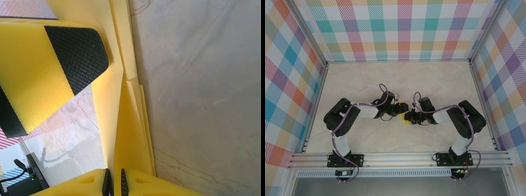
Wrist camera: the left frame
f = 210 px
- the folded yellow paper at (128, 126) depth value (centimeters): 8
- camera range to the marbled counter at (211, 77) (centimeters): 5
- the spot at (90, 55) z-depth (centimeters): 8
- the marbled counter at (211, 77) to the spot at (157, 37) straight line (centimeters): 2
- the spot at (162, 183) distance from viewpoint (centimeters): 7
- the spot at (194, 184) camera range (centimeters): 7
- distance camera to the spot at (133, 101) (centimeters): 8
- the folded yellow paper at (128, 126) distance from the spot at (194, 184) (centimeters): 3
